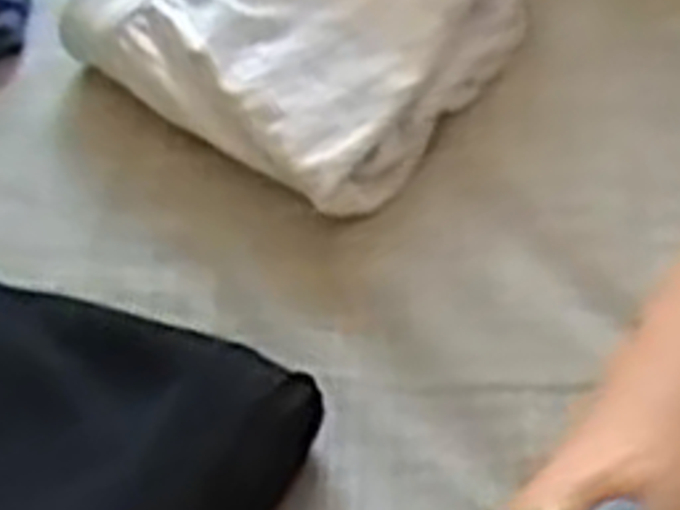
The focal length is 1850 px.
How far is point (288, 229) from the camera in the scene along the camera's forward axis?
734 millimetres

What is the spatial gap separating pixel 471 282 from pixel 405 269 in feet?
0.085

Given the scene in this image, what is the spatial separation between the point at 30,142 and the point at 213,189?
0.272 ft

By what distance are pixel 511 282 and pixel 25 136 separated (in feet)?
0.712

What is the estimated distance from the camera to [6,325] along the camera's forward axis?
0.691 metres

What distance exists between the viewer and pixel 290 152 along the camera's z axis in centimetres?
72.1

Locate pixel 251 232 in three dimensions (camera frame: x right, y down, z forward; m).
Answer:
(-0.034, -0.009, 0.733)

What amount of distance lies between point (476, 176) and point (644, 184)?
0.214 ft

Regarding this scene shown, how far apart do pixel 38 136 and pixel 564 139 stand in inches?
8.44

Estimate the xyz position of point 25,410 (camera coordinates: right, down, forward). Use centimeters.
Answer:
(-10.7, 5.4, 66.8)

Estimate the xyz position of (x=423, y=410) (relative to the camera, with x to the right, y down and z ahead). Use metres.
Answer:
(0.030, 0.056, 0.672)

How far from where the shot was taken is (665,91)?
735 mm

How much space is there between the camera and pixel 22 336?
68.8 cm

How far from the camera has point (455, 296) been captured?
0.698 metres

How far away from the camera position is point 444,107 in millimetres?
735

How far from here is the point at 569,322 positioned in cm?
68.5

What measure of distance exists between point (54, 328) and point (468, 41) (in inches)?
7.69

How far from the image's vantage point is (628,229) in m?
0.701

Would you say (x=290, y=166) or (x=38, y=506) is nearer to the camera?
(x=38, y=506)
